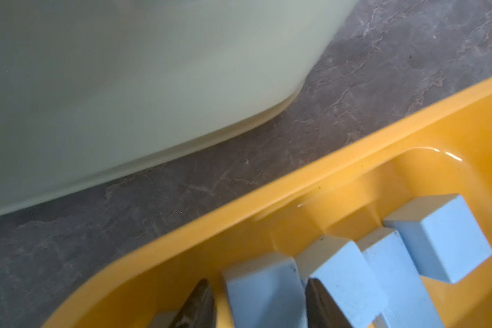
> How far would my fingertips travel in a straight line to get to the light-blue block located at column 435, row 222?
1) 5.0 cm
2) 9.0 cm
2) 9.0 cm
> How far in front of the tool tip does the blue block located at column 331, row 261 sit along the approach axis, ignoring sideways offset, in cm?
1.0 cm
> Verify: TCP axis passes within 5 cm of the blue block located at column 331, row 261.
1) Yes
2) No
1) Yes
